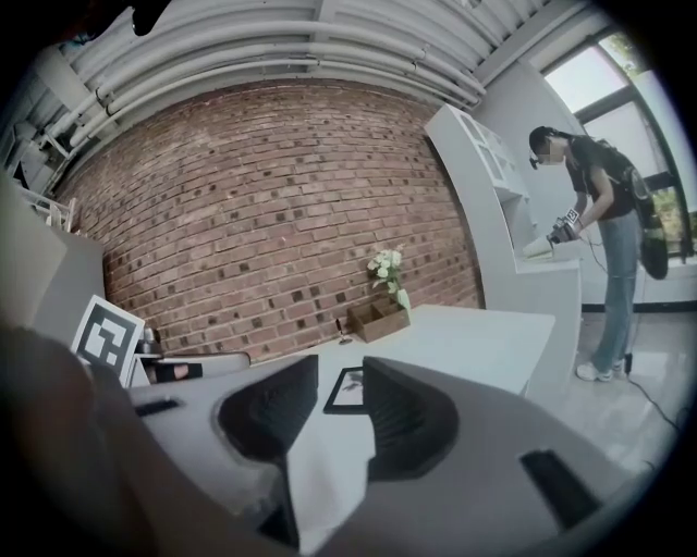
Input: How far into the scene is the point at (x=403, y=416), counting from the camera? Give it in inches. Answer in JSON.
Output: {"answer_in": 2.5}
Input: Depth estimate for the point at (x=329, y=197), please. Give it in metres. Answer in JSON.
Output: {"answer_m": 0.728}
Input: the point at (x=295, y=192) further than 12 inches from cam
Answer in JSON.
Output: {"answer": true}
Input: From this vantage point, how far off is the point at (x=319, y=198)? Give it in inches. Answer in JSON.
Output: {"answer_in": 28.2}
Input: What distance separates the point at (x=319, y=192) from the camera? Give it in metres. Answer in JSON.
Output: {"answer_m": 0.716}
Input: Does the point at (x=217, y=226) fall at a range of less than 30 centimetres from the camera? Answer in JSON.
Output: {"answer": false}
